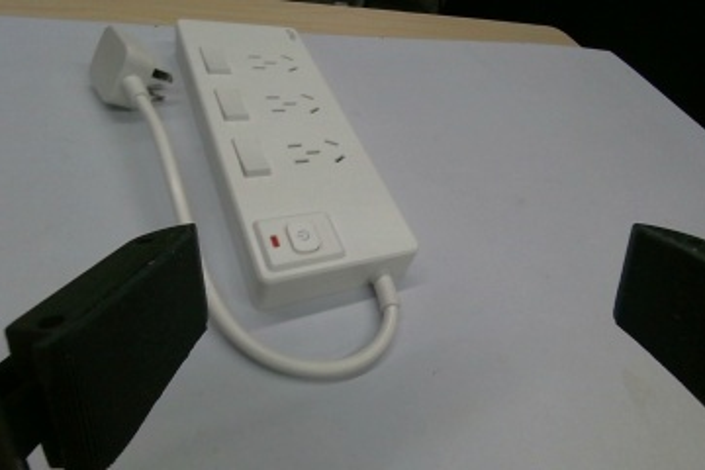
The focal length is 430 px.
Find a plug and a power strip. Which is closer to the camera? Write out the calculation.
Plug: at (126, 73), depth: about 23.2 cm
Power strip: at (326, 237), depth: about 20.6 cm
Compare the depths: 20.6 < 23.2
Closer to the camera: power strip
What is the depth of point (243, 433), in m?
0.17
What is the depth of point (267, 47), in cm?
29.6
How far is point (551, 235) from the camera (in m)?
0.30
